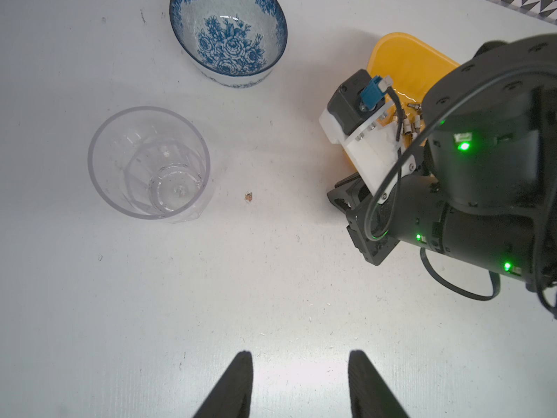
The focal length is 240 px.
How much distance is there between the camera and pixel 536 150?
4.23 inches

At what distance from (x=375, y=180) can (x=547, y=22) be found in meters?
0.633

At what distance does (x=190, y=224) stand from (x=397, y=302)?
285 mm

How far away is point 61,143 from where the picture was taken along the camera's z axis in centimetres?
24.9

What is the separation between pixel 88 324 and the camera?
0.229 metres

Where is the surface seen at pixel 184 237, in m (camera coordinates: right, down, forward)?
(-0.104, 0.030, 0.262)

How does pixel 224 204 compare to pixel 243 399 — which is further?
pixel 224 204

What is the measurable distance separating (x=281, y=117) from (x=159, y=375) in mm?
307

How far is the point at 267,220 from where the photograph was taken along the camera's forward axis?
0.287 meters

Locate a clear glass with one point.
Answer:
(149,163)

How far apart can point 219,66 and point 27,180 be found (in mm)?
229

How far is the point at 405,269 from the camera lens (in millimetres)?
327

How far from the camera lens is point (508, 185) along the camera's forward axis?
0.118 meters

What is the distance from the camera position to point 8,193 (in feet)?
0.762

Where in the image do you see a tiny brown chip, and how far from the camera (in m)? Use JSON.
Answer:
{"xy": [248, 196], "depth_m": 0.285}

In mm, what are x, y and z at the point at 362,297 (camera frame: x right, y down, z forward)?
(110, 109, 306)

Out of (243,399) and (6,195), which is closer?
(243,399)

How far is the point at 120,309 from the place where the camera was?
23.7 centimetres

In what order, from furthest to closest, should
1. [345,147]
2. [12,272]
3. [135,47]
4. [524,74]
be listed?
[135,47], [12,272], [345,147], [524,74]
